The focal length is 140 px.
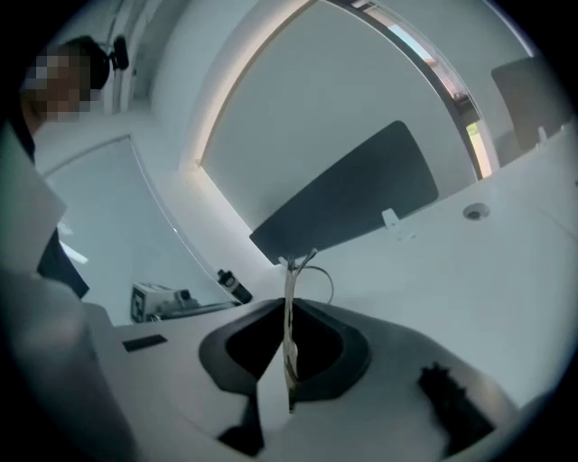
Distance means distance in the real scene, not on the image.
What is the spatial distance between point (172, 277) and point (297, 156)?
0.999 metres

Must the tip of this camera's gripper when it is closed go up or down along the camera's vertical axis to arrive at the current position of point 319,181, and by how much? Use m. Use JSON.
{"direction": "up", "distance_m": 0.205}

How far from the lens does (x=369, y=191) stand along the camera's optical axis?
36.2 centimetres

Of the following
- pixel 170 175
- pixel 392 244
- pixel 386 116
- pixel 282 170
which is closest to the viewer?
pixel 392 244

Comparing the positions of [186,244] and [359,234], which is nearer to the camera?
[359,234]

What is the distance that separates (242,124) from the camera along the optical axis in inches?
24.74

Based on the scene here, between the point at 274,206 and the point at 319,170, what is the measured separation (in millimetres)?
359

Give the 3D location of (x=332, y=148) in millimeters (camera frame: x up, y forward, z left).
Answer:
(350, 525, -187)

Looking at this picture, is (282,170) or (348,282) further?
(282,170)

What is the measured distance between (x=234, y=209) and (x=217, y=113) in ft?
2.314

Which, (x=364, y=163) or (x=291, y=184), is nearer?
(x=364, y=163)

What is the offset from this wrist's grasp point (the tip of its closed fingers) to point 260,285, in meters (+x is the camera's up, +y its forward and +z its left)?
(-0.280, 0.648, 0.164)

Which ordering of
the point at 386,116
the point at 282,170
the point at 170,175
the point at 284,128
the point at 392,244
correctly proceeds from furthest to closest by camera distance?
the point at 170,175
the point at 282,170
the point at 284,128
the point at 386,116
the point at 392,244

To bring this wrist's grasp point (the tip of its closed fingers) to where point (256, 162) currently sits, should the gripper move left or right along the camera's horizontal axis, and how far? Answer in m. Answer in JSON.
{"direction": "left", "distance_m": 0.181}

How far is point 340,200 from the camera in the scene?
1.380 feet

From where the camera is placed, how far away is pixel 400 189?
312 millimetres

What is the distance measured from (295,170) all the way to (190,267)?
86.7cm

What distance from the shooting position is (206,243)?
0.850 metres

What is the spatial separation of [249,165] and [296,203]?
18.29 inches

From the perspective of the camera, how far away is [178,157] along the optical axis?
0.797 meters

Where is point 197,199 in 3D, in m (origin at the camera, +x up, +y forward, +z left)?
(0.219, 0.896, 0.693)

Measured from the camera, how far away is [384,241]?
0.352 metres

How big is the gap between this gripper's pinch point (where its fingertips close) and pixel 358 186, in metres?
0.383

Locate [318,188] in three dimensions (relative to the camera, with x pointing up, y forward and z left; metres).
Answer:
(0.135, 0.433, -0.094)

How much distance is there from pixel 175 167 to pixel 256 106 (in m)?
0.812

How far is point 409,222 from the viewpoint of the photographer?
32.2 centimetres

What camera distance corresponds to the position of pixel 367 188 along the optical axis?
360mm
